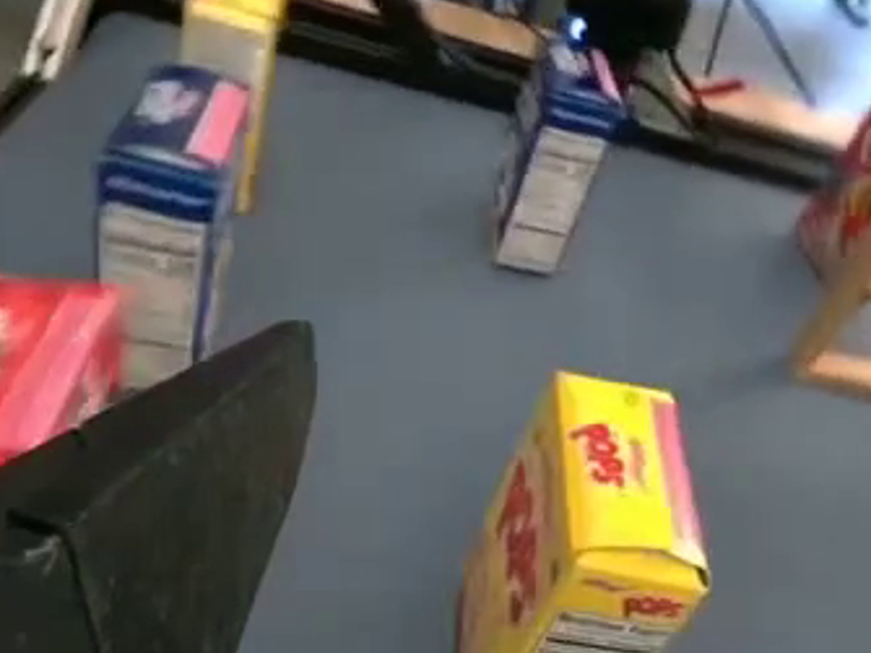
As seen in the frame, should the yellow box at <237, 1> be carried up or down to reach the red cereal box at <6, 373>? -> Down
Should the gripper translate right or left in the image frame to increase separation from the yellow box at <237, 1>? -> Right
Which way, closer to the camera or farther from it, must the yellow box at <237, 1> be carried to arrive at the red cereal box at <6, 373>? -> Closer
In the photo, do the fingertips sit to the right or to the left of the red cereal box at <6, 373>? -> Right
